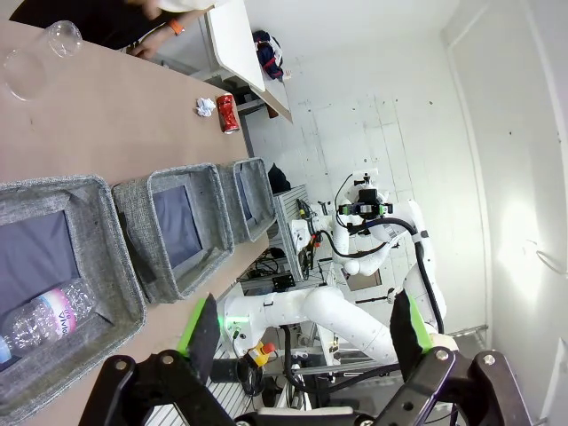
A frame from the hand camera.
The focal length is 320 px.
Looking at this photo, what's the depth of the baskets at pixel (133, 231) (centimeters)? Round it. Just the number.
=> 47
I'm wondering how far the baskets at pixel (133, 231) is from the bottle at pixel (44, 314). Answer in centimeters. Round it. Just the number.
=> 22
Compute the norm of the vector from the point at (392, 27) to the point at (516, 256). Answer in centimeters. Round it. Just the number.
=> 260
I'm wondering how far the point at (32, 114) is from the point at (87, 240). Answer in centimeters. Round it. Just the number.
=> 21
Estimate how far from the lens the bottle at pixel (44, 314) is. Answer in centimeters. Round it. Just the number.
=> 28
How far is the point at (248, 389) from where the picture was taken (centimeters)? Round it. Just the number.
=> 104
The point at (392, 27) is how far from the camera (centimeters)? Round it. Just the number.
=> 280
